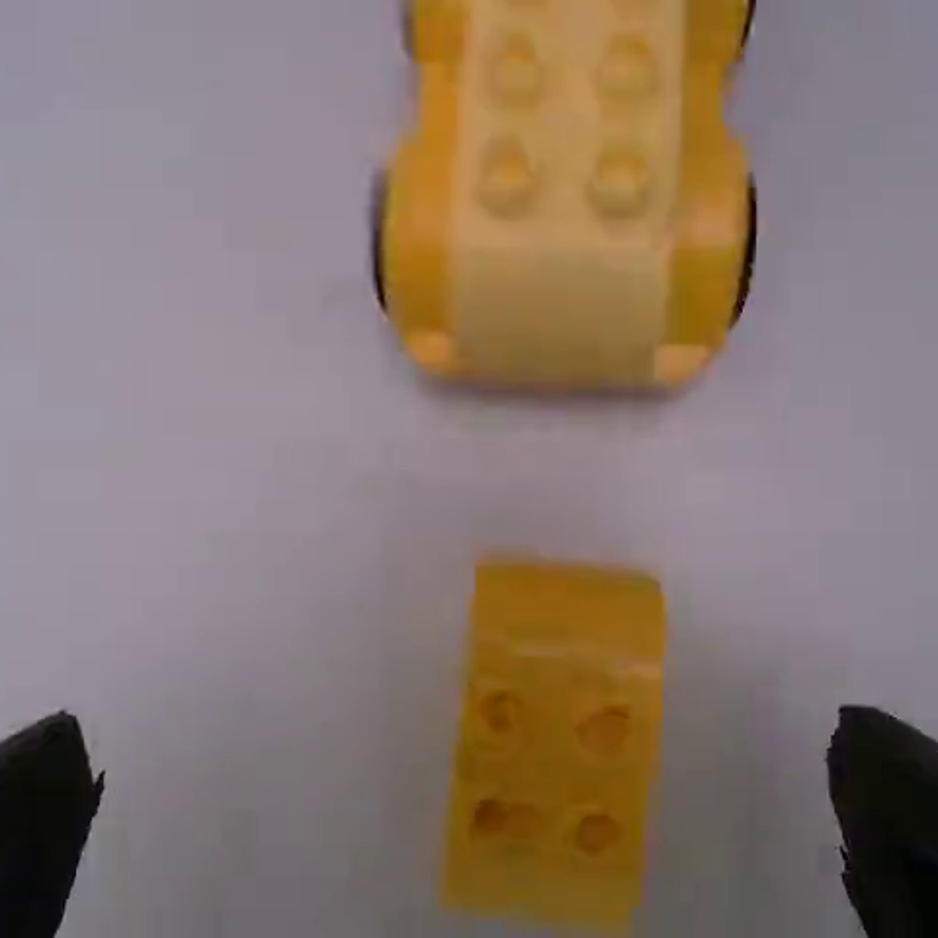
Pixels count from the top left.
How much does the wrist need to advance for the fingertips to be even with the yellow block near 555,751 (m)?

0.017 meters

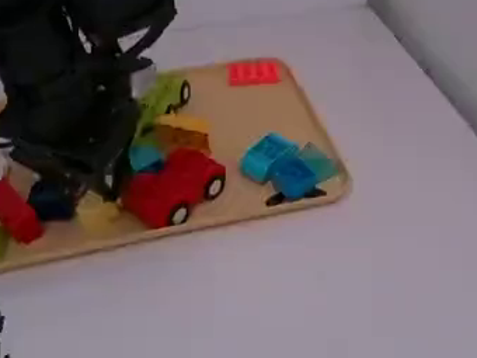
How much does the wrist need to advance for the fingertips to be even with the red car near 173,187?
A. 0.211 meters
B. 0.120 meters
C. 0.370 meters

C

